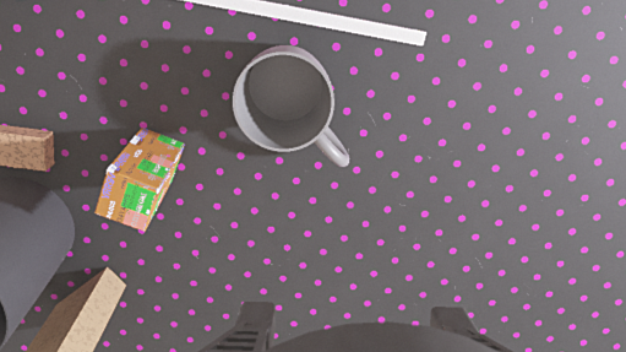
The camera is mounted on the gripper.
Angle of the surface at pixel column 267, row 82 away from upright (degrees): 90
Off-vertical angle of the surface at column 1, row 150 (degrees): 90
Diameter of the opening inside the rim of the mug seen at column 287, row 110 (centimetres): 7.0
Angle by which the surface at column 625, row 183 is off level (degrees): 0
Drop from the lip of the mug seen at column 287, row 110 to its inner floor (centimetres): 5.7
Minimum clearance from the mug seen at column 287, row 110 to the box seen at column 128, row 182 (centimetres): 6.5
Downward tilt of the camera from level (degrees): 68
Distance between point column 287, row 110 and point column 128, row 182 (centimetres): 14.7
